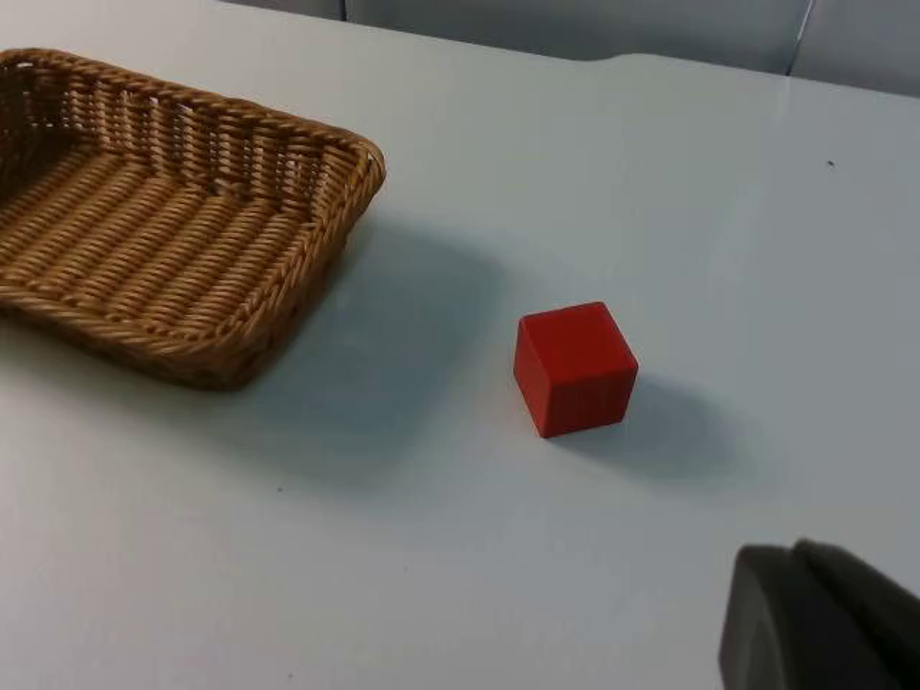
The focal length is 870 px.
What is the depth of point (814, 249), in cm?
59.2
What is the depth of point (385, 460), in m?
0.472
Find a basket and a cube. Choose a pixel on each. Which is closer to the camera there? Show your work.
Basket: pixel (174, 216), depth ≈ 57.9 cm
Cube: pixel (575, 368), depth ≈ 45.0 cm
Compare the depths: 45.0 < 57.9
Closer: cube
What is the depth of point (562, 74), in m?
0.730
